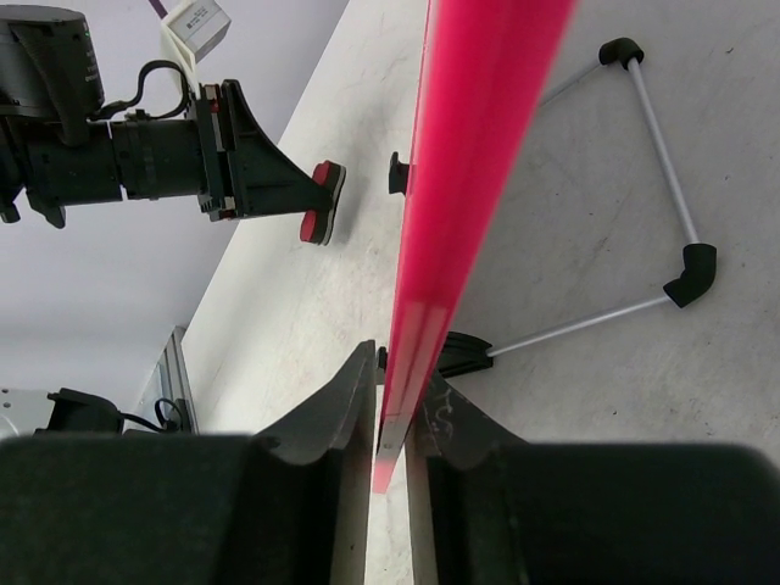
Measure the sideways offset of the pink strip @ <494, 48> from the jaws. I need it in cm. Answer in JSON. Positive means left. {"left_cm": -0.9}
